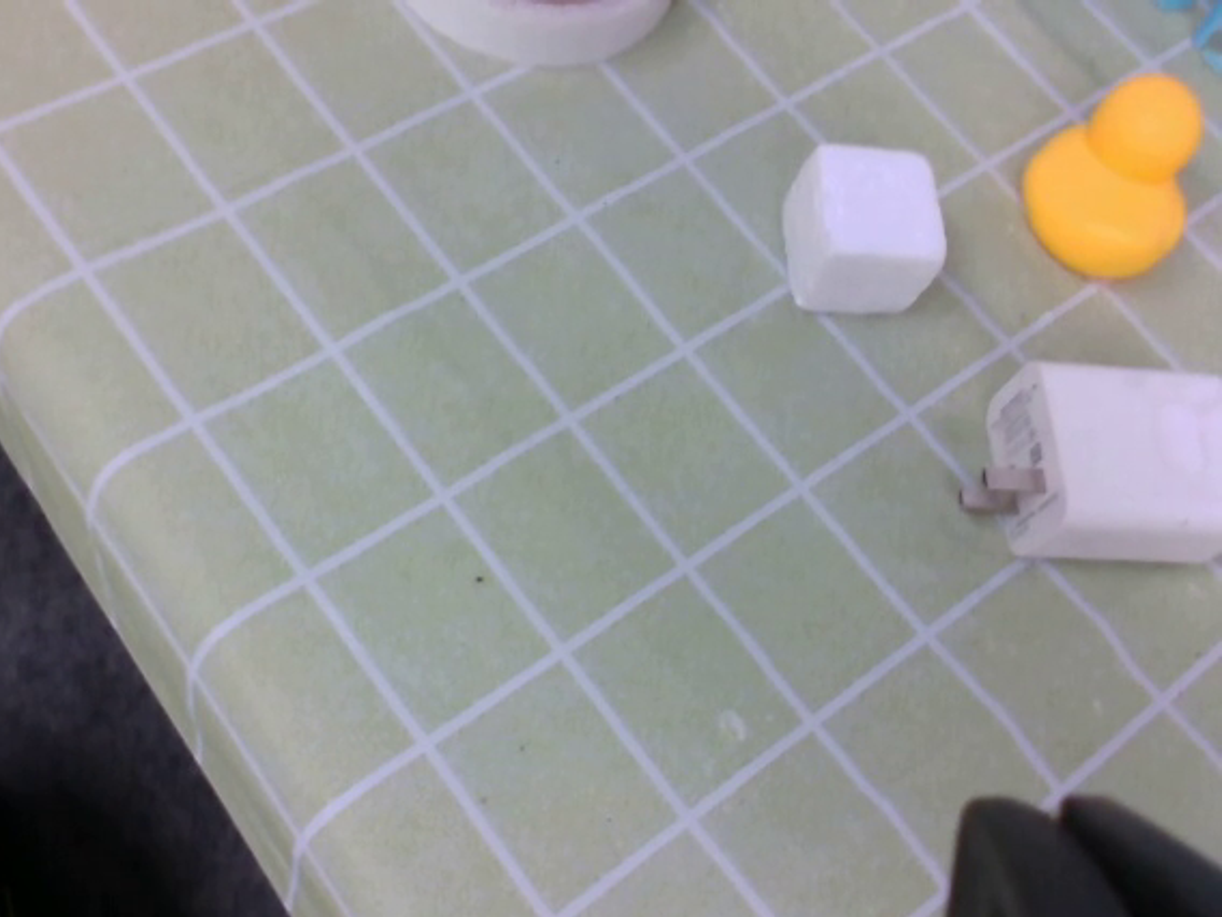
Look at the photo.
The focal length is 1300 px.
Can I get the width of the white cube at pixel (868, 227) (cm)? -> approximately 4.2 centimeters
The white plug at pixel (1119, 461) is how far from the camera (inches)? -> approximately 12.6 inches
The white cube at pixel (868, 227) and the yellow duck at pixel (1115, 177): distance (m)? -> approximately 0.082 meters
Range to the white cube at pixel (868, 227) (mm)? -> approximately 338 millimeters
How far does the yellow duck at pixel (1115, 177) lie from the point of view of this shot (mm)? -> approximately 363 millimeters
